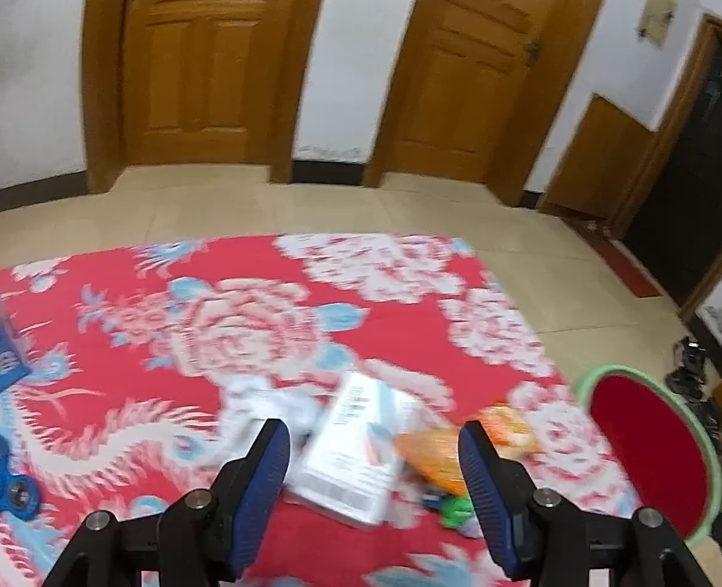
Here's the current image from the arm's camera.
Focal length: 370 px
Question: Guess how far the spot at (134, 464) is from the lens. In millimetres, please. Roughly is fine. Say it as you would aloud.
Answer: One hundred sixty-nine millimetres.

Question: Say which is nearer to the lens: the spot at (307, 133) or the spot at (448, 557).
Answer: The spot at (448, 557).

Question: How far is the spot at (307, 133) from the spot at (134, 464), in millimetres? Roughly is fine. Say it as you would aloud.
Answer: One thousand five hundred seventy-five millimetres.

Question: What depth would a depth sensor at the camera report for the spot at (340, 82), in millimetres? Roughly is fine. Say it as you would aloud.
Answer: One thousand three hundred eighty-one millimetres.

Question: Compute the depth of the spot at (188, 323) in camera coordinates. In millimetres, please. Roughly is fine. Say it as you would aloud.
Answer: Two hundred fifty-seven millimetres.

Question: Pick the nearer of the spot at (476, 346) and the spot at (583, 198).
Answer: The spot at (476, 346).

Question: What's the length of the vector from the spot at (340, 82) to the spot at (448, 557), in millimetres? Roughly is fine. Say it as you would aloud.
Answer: One thousand six hundred eleven millimetres.

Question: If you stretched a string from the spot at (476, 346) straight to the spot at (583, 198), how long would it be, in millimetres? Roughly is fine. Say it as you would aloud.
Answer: Two thousand three hundred seventy-two millimetres.

